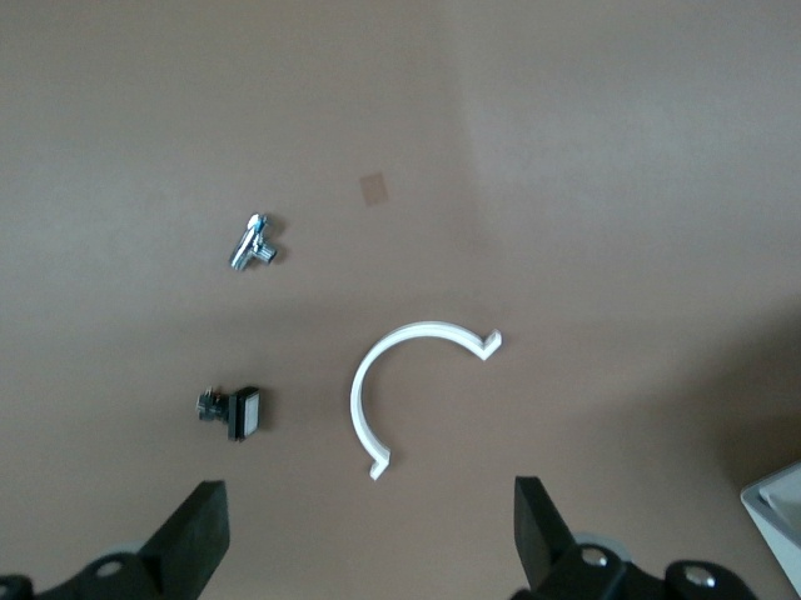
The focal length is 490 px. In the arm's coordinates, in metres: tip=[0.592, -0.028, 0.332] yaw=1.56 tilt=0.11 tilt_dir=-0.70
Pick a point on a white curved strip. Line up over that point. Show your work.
White curved strip: pixel (452, 331)
Going straight down, the gripper lands at: (416, 310)
Offset right in the picture: about 0.035 m
Offset up in the picture: about -0.021 m
Picture right, in the arm's axes = (cos(yaw), sin(yaw)) = (cos(1.56), sin(1.56)) = (0.011, 1.000)
Picture up, in the arm's axes = (-sin(yaw), cos(yaw)) = (-1.000, 0.011)
Move = offset right * picture right + offset up * picture up = 0.035 * (0.011, 1.000) + (-0.021) * (-1.000, 0.011) = (0.021, 0.035) m
Target = tip + move = (0.592, -0.028) + (0.021, 0.035) = (0.613, 0.007) m
Length of the move = sqrt(0.021^2 + 0.035^2) = 0.041 m
Lined up to begin with (within 0.02 m)? 0.041 >= 0.02, so no
